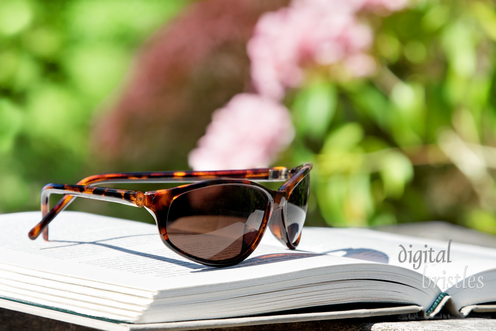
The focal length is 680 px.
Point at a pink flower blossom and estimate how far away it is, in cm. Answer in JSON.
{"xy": [243, 135], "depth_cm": 65.4}
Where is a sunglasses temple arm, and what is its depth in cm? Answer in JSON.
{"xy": [82, 193], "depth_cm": 38.2}
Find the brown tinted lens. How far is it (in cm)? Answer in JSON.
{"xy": [215, 221], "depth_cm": 36.2}
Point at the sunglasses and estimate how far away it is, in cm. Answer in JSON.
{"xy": [204, 209], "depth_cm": 36.0}
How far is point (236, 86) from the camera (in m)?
0.876
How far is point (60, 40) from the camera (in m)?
0.848
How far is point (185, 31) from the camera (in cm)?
83.5
